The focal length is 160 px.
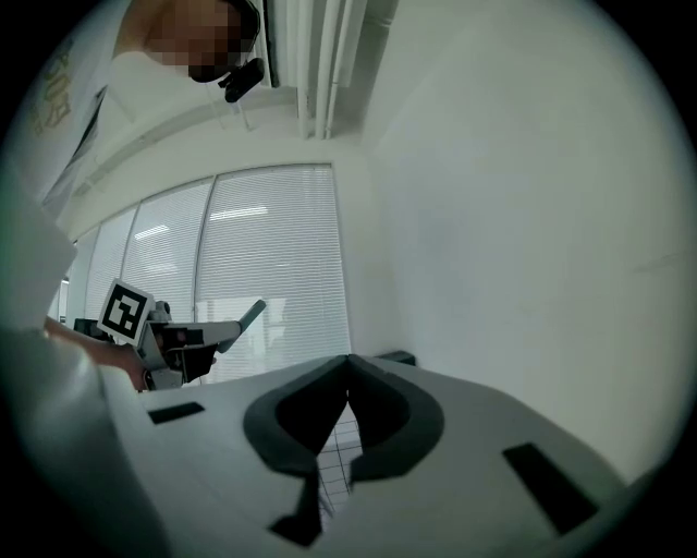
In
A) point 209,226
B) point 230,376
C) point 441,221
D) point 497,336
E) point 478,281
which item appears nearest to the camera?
point 497,336

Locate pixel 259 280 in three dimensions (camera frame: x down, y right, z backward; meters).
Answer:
(0.024, -0.581, -0.992)

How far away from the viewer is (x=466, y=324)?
483 millimetres

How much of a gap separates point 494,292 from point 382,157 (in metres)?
1.07

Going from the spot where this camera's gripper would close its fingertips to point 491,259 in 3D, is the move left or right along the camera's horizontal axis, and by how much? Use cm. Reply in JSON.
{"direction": "right", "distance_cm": 41.9}

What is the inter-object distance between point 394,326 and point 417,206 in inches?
29.15

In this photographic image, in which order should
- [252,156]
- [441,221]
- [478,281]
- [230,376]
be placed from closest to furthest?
[478,281] < [441,221] < [230,376] < [252,156]

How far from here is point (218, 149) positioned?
1.14 m

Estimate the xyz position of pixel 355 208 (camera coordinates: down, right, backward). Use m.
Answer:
(-0.512, 0.048, -1.181)

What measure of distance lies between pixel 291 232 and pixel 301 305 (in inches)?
19.91

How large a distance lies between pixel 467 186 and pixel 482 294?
1.140ft

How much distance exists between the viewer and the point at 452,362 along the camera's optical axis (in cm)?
53.2

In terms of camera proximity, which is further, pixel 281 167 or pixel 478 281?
pixel 281 167

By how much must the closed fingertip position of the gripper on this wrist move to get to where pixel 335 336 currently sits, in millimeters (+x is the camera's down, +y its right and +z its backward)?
(319, -76, -890)

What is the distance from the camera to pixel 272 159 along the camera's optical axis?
1180mm

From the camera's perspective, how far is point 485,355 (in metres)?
0.40

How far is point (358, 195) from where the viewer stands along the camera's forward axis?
1.21 meters

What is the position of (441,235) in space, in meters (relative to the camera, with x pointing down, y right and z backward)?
(-0.160, 0.360, -0.583)

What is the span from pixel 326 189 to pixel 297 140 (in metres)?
0.69

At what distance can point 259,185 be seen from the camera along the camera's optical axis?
1.12 meters

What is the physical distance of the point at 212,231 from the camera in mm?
1001

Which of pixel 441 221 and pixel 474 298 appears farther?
pixel 441 221

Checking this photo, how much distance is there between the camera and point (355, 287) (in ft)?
3.49

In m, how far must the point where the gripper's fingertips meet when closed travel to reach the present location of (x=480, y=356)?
0.56

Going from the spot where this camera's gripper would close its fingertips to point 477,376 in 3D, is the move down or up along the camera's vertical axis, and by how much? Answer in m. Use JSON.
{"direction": "down", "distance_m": 0.276}

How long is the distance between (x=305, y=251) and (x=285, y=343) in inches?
24.02
